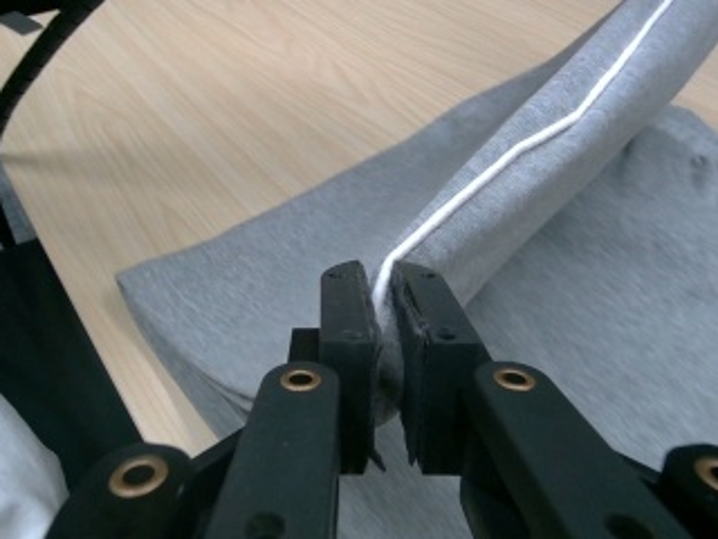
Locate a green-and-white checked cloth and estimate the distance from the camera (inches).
No green-and-white checked cloth in view, so I can't say.
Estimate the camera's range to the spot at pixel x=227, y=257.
10.4 inches.
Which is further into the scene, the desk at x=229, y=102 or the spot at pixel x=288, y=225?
The desk at x=229, y=102.
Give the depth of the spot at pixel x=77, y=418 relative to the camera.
10.1 inches.
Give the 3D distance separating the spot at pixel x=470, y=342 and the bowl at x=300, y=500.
The camera can't see the bowl from here.
